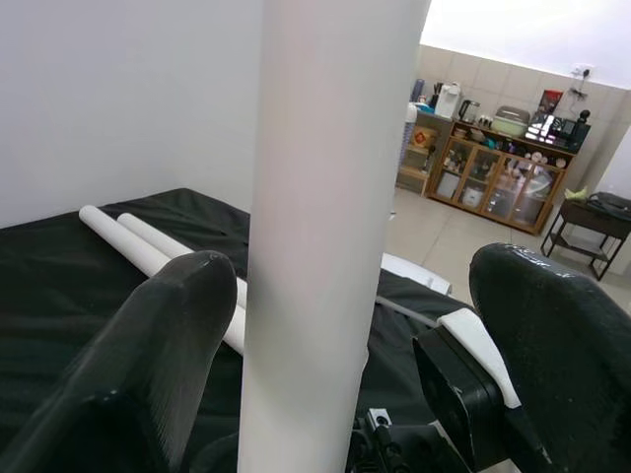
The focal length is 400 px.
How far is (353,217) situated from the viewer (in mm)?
91

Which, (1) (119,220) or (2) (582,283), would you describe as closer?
(2) (582,283)

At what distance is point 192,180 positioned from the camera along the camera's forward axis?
0.838 m

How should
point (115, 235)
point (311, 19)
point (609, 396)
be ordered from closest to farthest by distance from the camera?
1. point (609, 396)
2. point (311, 19)
3. point (115, 235)

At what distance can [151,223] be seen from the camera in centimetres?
67.1

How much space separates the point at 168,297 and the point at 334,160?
44 millimetres

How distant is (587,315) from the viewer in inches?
2.52

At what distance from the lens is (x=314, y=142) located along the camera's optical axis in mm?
86

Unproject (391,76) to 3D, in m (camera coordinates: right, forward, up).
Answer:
(0.015, 0.084, 0.034)

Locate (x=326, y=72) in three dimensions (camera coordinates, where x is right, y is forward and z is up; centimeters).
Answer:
(0.2, 8.1, 3.3)

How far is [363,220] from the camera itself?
0.093 meters

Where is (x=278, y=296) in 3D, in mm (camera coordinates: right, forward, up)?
(-10, 97, -15)

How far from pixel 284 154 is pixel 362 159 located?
0.68 inches

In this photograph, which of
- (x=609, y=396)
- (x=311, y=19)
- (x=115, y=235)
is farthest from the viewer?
(x=115, y=235)

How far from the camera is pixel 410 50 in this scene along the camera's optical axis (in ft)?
0.281

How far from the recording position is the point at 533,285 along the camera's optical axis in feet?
0.250

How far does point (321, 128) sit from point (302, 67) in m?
0.013

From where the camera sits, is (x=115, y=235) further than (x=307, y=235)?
Yes

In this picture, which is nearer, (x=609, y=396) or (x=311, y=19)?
(x=609, y=396)

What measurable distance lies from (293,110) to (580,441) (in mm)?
80

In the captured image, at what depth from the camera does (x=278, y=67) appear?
8.5cm

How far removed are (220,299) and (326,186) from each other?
0.112ft

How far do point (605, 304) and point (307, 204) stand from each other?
5.8cm
